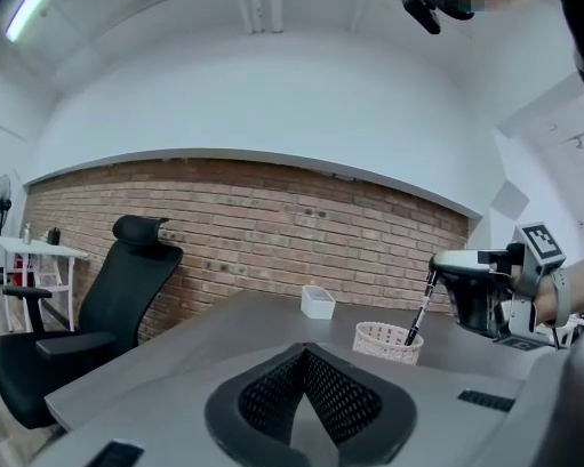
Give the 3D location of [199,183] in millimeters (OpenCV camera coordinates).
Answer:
(-537, -301, 944)

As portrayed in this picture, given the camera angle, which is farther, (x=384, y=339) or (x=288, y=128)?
(x=288, y=128)

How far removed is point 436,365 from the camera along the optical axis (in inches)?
9.29

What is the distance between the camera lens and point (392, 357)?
0.14 metres

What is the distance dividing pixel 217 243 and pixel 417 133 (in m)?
1.35

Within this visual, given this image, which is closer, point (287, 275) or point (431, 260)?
point (431, 260)

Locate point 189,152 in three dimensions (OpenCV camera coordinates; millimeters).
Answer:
(-574, -465, 869)

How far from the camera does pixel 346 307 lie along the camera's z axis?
0.74 meters

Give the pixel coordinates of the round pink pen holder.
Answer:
[386,341]

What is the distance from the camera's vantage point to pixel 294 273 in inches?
33.90

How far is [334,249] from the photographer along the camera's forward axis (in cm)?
88.2

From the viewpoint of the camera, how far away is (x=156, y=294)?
61.0 cm

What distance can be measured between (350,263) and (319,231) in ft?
0.78

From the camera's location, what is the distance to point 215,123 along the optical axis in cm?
85.9

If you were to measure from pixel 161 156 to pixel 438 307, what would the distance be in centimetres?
197.4

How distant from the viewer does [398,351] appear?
13.8cm

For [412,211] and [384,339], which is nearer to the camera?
[384,339]

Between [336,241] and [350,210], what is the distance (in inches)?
7.53
